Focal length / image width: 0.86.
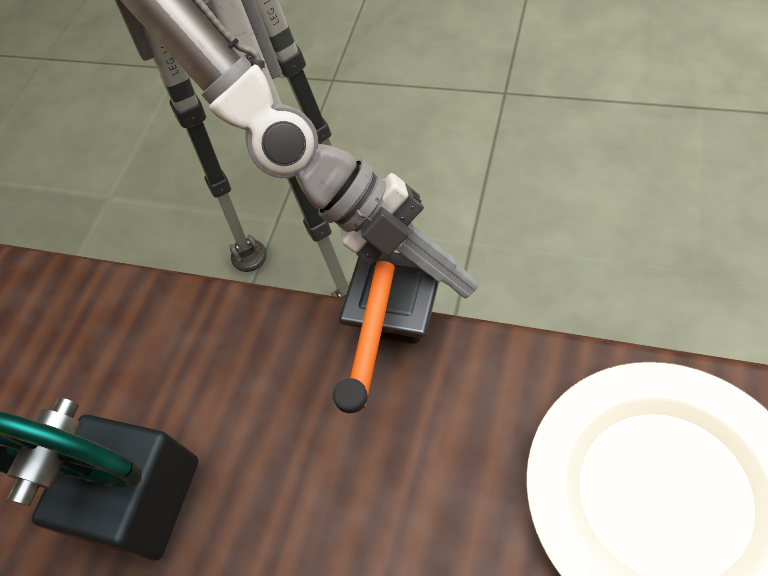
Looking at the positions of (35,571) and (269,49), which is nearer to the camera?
(35,571)

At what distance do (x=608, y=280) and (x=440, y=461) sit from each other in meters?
1.086

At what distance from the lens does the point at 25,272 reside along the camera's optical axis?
88.9 cm

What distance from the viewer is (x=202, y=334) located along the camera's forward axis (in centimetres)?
80.2

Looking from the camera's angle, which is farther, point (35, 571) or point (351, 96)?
point (351, 96)

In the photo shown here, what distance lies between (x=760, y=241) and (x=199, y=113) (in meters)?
1.344

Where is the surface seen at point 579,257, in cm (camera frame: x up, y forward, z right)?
(7.7, 167.7, 49.2)

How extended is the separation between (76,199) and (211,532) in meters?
1.622

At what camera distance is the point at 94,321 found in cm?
83.4

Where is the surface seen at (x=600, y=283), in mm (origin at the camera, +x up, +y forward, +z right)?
(11, 1632, 531)

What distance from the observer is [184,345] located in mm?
798

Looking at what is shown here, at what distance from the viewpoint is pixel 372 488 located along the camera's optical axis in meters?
0.681

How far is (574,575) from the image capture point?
1.963 ft

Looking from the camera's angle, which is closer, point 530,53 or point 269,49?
point 269,49

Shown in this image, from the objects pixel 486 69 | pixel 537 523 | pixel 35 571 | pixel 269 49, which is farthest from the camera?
pixel 486 69

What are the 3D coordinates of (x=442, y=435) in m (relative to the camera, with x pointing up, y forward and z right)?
(-0.155, 0.699, 0.061)

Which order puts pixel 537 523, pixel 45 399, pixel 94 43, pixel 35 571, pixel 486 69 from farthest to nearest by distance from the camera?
pixel 94 43
pixel 486 69
pixel 45 399
pixel 35 571
pixel 537 523

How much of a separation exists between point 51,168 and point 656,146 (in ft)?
5.957

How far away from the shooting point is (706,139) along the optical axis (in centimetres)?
180.6

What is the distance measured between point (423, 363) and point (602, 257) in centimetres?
106.5

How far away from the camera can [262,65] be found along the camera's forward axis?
59.3 centimetres

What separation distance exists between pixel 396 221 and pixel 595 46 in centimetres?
167.9

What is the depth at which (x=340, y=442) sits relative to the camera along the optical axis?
27.97 inches
